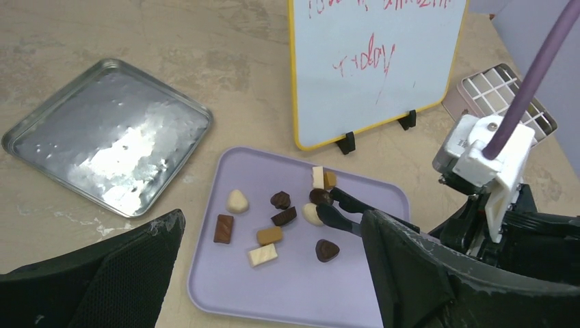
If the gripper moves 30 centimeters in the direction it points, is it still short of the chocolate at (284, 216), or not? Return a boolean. False
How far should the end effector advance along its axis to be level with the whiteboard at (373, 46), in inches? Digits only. 13.0
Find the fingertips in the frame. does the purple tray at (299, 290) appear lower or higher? Lower
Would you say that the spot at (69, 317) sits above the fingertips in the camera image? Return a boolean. False
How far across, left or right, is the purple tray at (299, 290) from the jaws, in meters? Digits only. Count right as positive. 0.014
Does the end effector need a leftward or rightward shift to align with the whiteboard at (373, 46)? right
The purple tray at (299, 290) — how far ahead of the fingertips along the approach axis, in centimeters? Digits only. 5.6
